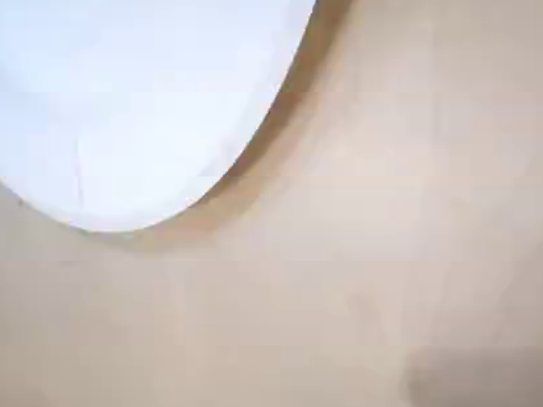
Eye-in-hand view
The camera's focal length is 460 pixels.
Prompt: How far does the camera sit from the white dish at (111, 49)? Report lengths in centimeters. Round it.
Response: 11 cm or so.

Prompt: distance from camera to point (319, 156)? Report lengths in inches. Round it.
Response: Its depth is about 3 in.

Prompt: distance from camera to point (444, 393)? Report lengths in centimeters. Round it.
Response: The depth is 9 cm.

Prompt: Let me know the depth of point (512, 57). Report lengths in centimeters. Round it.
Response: Close to 7 cm.

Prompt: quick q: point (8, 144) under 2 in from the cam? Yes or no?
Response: no

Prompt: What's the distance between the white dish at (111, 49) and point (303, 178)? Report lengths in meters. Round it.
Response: They're about 0.06 m apart.

